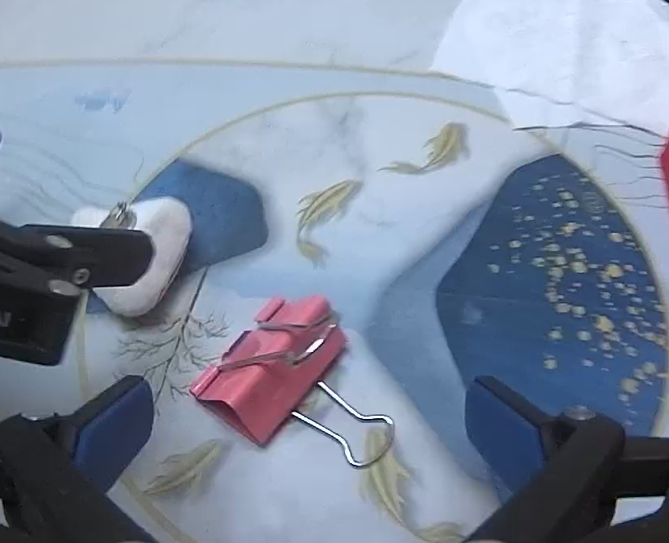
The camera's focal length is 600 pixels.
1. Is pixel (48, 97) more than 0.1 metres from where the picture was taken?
yep
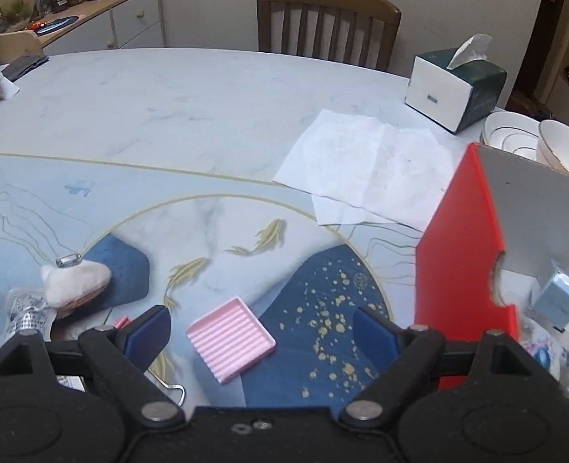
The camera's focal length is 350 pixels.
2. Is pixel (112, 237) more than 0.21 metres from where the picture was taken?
yep
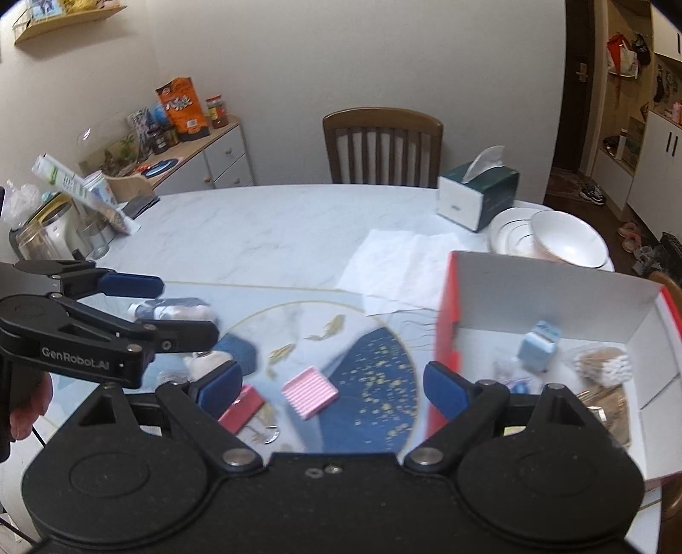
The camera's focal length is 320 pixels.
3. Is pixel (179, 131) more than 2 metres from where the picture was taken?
nope
